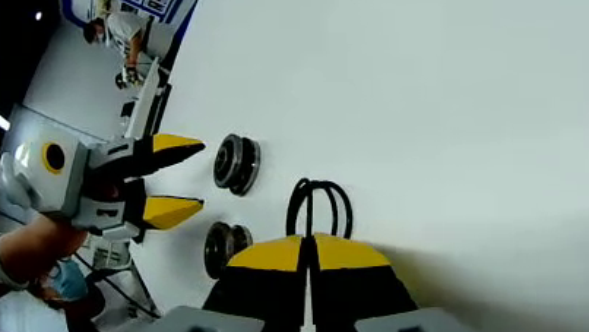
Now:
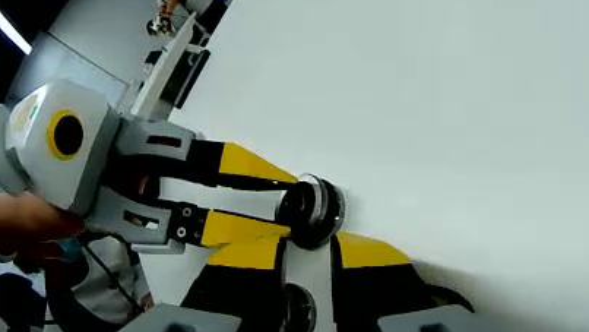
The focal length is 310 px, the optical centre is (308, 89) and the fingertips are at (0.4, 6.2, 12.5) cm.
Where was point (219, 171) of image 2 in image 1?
[153, 153]
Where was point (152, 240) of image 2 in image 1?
[114, 224]
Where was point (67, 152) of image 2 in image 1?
[57, 168]
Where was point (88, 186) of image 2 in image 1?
[72, 194]
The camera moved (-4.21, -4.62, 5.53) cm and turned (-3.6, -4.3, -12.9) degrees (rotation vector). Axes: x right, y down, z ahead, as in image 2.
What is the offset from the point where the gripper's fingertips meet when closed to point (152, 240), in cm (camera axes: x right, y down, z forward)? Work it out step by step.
Same point in image 1: (114, 224)
Lens distortion: too large to triangulate
Depth ≈ 14.5 cm
Right of the camera ≈ -8.8 cm
Down from the camera ≈ 8.6 cm
Offset = (right, down, depth) - fingertips = (-8.8, 8.6, 14.5) - (0.4, 6.2, 12.5) = (-9.2, 2.4, 2.0) cm
Is that point where the fingertips would close? no
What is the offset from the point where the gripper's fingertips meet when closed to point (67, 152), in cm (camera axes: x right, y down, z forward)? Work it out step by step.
Same point in image 1: (57, 168)
Lens distortion: too large to triangulate
Depth ≈ 13.1 cm
Right of the camera ≈ -13.3 cm
Down from the camera ≈ 3.5 cm
Offset = (right, down, depth) - fingertips = (-13.3, 3.5, 13.1) - (0.4, 6.2, 12.5) = (-13.7, -2.7, 0.6) cm
Is that point where the fingertips would close? no
